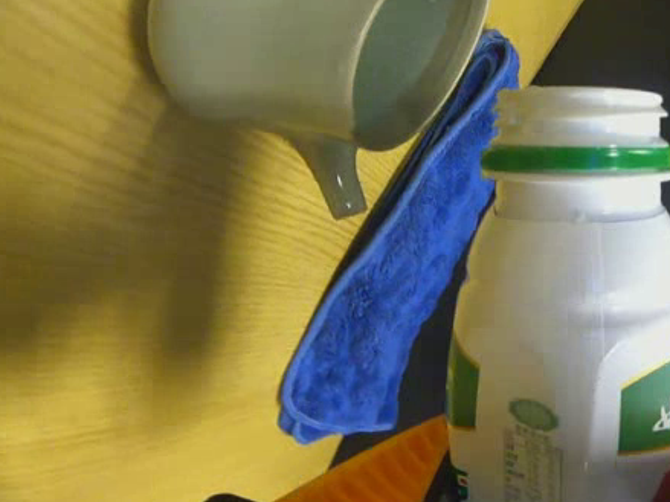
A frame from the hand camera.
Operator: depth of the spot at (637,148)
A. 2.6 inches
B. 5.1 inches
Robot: A. 2.6 inches
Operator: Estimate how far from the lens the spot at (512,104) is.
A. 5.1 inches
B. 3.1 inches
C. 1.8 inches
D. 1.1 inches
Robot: B. 3.1 inches
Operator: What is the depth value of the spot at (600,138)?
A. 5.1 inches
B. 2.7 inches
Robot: B. 2.7 inches
